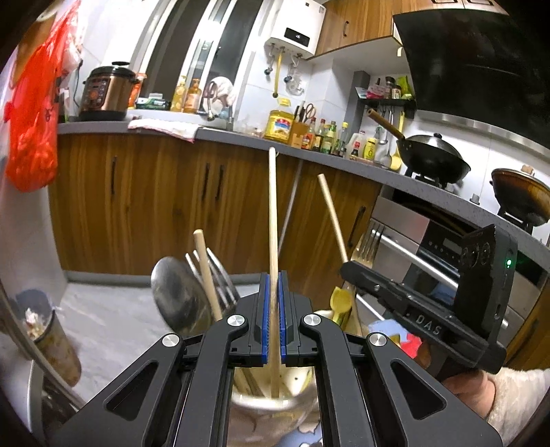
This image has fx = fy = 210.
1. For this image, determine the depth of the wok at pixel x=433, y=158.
59.2cm
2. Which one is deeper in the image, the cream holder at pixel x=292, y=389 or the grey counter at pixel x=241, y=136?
the grey counter
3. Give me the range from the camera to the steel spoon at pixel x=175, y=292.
9.2cm
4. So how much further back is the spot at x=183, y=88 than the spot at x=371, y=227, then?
41.9cm
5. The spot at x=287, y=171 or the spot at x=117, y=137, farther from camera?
the spot at x=287, y=171
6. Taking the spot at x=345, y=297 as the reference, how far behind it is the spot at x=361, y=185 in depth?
47.3cm
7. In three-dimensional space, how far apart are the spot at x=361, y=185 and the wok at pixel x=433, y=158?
32.4cm
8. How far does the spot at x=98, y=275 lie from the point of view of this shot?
75.7cm
